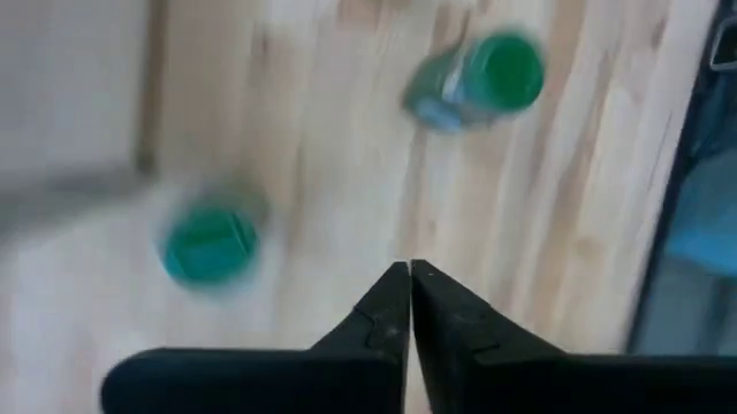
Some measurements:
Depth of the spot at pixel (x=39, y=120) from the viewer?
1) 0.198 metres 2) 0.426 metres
1)
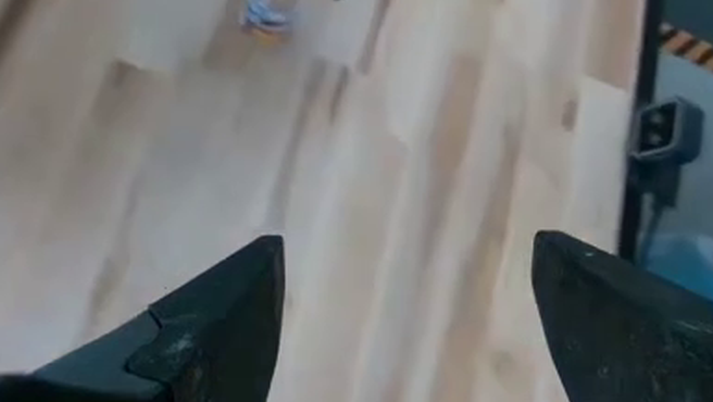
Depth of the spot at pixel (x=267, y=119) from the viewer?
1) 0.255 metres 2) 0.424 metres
2)
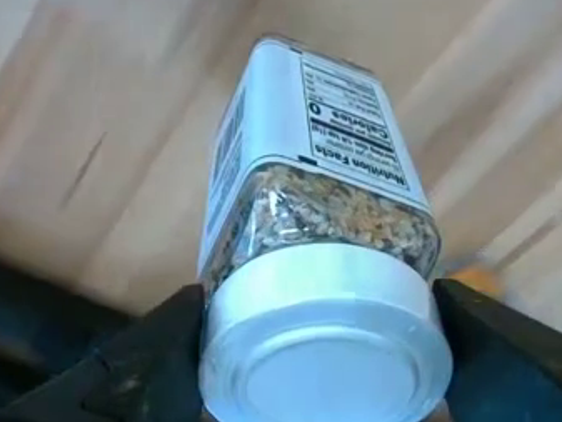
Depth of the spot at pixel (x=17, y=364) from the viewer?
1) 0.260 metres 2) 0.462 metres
1)
